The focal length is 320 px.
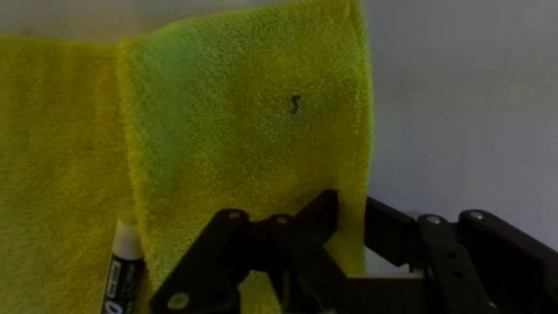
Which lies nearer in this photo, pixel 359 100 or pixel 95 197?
pixel 359 100

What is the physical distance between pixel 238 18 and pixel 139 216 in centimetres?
10.5

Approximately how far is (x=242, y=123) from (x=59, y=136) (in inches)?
3.85

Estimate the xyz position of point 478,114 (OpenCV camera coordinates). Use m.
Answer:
(0.093, -0.021, 0.150)

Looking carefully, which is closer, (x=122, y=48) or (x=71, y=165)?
(x=122, y=48)

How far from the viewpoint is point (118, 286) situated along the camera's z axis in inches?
6.90

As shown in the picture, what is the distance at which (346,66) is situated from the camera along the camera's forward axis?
5.60 inches

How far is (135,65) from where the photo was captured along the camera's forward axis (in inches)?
5.46

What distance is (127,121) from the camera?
0.146 meters

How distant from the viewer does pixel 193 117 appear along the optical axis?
0.496ft

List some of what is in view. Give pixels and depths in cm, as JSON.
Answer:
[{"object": "yellow towel", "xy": [248, 113], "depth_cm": 15.2}, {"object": "dry-erase marker", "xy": [122, 275], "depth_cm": 17.4}]

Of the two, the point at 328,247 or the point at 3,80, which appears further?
the point at 3,80

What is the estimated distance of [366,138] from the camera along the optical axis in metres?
0.146

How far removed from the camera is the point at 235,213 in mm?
129

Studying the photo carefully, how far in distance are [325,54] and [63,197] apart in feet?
0.515

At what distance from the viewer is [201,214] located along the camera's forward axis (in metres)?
0.160

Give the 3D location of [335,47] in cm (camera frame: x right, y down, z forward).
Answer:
(2.4, -5.0, 14.3)

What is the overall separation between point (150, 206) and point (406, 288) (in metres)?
0.119
